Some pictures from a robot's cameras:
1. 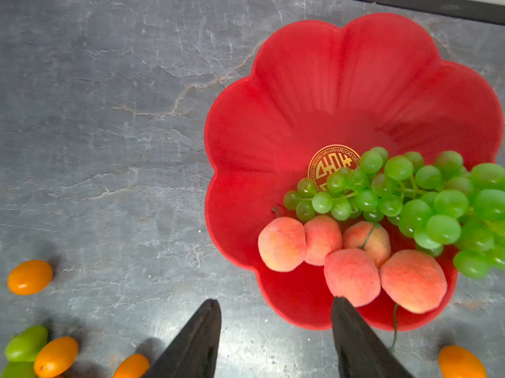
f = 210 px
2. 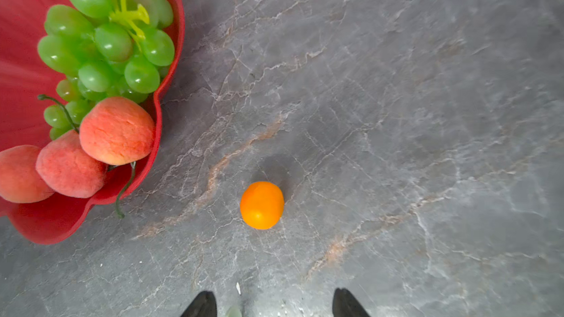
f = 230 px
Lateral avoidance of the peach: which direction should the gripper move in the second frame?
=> Right.
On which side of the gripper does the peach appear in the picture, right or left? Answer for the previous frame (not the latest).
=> Right.
